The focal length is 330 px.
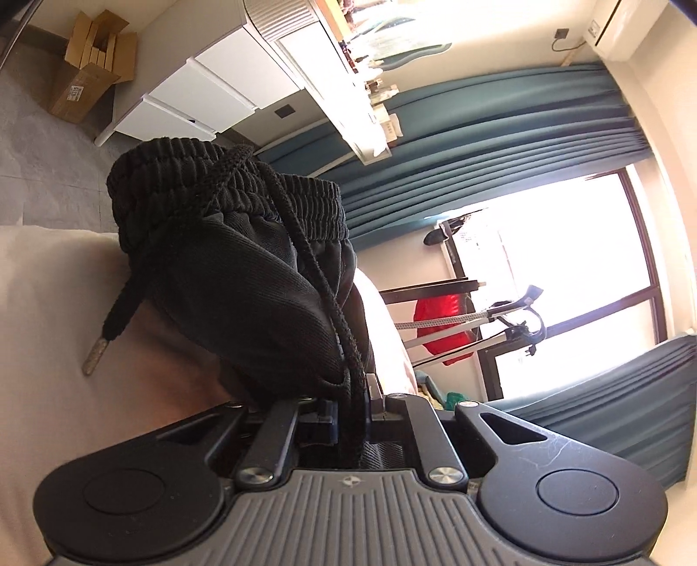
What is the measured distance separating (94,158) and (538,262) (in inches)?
90.12

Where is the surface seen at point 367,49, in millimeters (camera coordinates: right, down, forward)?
(78, -1143, 1139)

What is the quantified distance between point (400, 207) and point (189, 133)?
1176mm

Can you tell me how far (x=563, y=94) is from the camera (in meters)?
1.407

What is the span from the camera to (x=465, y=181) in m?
1.624

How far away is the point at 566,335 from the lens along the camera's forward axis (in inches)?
67.66

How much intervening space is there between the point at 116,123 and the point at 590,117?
2.417 m

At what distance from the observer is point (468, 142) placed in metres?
1.623

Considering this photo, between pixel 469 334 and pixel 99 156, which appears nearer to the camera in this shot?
pixel 99 156

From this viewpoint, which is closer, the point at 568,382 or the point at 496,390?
the point at 568,382

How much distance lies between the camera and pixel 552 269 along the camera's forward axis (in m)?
1.774

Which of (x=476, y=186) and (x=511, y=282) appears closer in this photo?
(x=476, y=186)

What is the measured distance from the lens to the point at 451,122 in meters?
1.632

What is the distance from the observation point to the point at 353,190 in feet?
5.837

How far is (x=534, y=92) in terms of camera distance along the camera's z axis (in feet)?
4.735

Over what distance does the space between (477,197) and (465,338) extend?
786 millimetres

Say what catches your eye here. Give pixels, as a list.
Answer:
- black trousers [262,301]
- bed [48,314]
- drawstring [325,288]
- ribbed elastic waistband [230,190]

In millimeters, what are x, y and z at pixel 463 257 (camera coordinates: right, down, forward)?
(710, -286, 1947)
